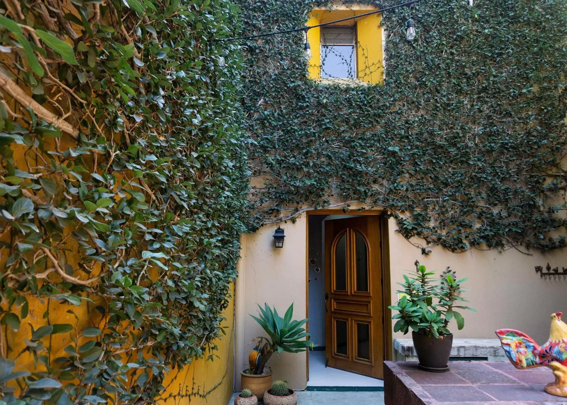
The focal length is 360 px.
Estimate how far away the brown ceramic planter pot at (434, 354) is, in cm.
248.6
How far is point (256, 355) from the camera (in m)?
4.164
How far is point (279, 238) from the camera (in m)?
4.656
